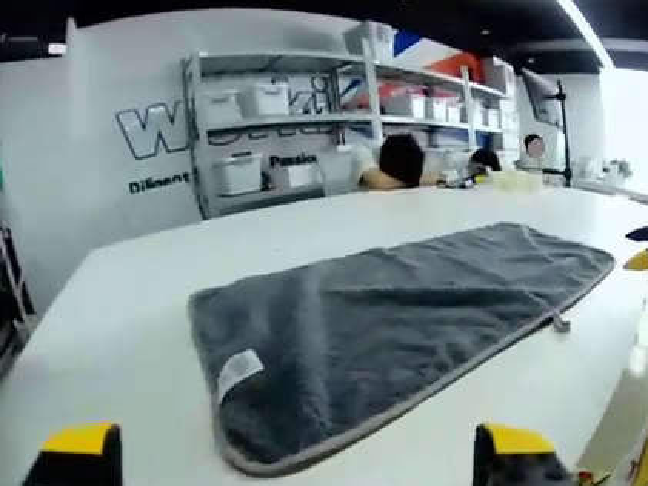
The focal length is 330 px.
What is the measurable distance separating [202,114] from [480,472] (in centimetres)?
268.8

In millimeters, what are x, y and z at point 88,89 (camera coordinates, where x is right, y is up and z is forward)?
(-1850, 1312, 1891)

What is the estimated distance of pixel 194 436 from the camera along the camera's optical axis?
0.646 feet

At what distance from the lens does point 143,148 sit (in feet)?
7.326

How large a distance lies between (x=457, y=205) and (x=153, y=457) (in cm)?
110.3

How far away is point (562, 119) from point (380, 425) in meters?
2.712

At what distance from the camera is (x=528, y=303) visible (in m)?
0.325

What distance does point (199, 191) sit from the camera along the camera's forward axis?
2524 mm

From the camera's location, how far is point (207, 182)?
8.022 feet

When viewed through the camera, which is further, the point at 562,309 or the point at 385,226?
the point at 385,226

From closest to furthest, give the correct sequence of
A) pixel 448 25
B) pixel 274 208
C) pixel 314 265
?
pixel 314 265, pixel 274 208, pixel 448 25

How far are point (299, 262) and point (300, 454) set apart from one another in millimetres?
414

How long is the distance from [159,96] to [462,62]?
4294 mm

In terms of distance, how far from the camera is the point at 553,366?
0.752ft

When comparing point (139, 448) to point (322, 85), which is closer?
point (139, 448)

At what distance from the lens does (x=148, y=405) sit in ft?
0.746

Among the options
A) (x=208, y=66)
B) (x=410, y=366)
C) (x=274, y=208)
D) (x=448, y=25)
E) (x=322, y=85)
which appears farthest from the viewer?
(x=448, y=25)

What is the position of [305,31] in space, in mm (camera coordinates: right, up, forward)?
(-172, 2271, 2929)

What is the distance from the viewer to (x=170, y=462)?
16.9cm

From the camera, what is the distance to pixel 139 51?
2101 millimetres

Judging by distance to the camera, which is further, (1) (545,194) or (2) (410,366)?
(1) (545,194)

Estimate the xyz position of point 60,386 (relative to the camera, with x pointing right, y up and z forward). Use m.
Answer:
(-0.288, -0.146, 0.240)

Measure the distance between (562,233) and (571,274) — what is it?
1.162 feet
